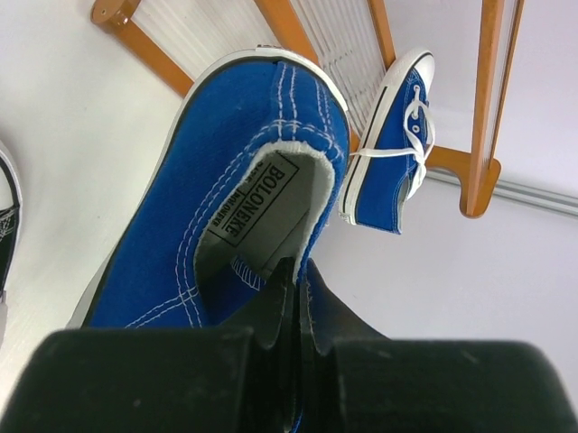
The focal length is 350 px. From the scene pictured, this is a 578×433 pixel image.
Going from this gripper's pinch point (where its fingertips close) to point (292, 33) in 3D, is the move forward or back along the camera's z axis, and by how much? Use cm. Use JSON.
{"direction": "forward", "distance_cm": 10.7}

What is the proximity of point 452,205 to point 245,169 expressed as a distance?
2.555 feet

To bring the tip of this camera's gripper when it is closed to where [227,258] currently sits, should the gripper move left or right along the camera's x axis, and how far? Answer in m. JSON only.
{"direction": "left", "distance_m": 0.031}

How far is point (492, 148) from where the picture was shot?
20.26 inches

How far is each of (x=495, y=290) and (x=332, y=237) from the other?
363 mm

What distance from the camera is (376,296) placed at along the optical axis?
30.56 inches

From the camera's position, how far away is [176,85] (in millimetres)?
360

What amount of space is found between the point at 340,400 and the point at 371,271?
2.611 feet

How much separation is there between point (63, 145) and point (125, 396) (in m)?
0.34

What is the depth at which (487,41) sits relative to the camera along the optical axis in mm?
235

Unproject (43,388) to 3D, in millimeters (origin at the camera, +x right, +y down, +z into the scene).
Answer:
(-22, 15, 31)

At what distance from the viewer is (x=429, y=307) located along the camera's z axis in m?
0.73

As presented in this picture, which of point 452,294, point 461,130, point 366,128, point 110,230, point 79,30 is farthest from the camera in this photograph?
point 452,294

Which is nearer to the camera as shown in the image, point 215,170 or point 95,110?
point 215,170

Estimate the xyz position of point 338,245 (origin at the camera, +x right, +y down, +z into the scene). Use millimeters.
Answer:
(107, 69, 852)

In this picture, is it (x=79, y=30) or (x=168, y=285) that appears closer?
(x=168, y=285)

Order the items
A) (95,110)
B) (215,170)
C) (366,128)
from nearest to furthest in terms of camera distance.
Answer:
1. (215,170)
2. (95,110)
3. (366,128)

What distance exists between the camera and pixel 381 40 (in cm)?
39.7

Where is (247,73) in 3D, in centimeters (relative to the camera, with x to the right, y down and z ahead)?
(-1.6, -4.8, 11.9)

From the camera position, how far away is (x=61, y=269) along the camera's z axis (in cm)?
33.9

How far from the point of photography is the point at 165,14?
0.34 metres

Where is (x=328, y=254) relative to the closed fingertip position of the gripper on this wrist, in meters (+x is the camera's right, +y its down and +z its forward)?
(0.082, 0.072, 0.703)

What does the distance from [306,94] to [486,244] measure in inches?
29.42

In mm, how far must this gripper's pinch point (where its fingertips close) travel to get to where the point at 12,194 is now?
240

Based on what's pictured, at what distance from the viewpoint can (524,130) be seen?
60.4 centimetres

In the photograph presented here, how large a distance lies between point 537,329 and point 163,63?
2.457 ft

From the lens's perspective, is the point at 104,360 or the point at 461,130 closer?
the point at 104,360
